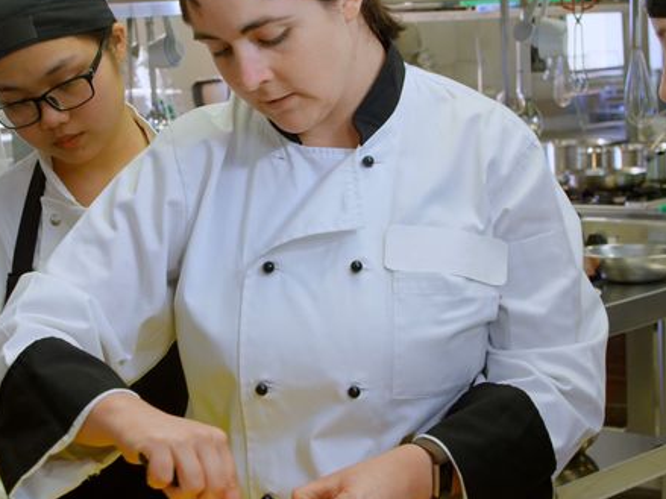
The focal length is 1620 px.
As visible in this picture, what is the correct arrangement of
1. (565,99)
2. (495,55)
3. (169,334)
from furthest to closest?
(495,55) > (565,99) > (169,334)

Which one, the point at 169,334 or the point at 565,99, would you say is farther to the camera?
the point at 565,99

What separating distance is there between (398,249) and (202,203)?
0.24m

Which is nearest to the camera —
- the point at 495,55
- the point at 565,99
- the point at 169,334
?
the point at 169,334

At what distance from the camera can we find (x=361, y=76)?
177cm

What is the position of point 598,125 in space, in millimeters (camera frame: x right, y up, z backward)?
(1085, 509, -6648)

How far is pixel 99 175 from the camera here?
221 cm

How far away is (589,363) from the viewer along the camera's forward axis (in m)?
1.74

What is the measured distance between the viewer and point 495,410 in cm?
166

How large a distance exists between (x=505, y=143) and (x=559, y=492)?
1739 millimetres

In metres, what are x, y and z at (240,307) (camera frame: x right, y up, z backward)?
(-0.10, -0.06, -1.75)

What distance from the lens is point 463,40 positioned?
667 centimetres

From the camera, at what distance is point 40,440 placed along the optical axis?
5.34 ft

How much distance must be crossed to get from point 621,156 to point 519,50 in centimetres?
53

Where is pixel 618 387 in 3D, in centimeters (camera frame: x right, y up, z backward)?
(83, -40, -472)

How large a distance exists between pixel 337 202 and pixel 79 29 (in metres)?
0.56

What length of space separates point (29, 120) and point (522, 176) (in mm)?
713

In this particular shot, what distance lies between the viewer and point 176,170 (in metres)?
1.82

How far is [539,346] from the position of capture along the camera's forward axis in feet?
5.73

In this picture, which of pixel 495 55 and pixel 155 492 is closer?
pixel 155 492

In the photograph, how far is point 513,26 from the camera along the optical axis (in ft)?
15.3

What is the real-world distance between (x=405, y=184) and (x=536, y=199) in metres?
0.14

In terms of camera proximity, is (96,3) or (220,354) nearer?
(220,354)
